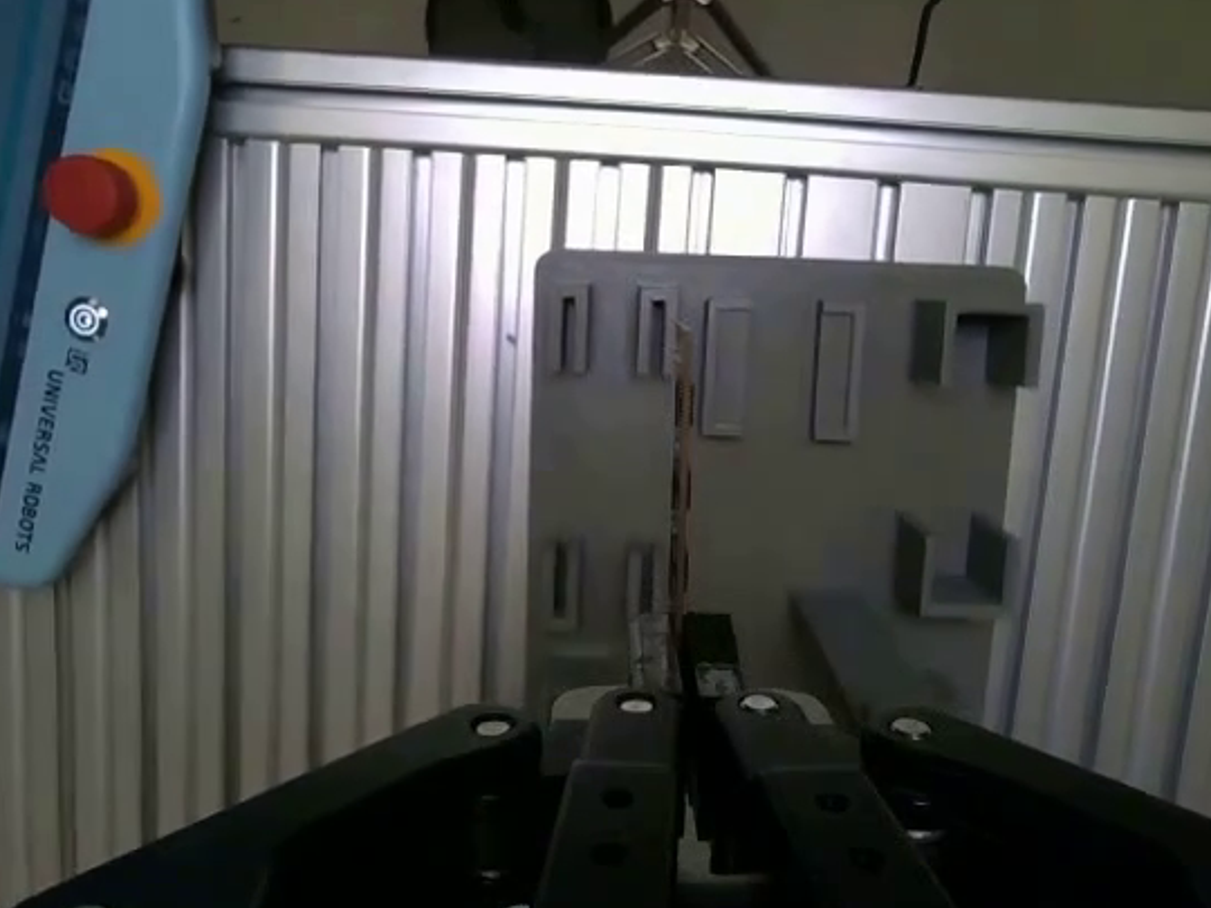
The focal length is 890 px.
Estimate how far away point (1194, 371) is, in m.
0.380
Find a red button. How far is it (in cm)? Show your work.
Location: (93, 196)
Edge pixels: (73, 228), (106, 162)
Apparent size = sqrt((106 - 73)**2 + (228 - 162)**2) = 74 px
Physical size ~ 2.7 cm
Depth = focal length * physical size / apparent size = 890 * 2.7 / 74 = 32.5 cm
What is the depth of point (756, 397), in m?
0.378
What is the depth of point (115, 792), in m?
0.416
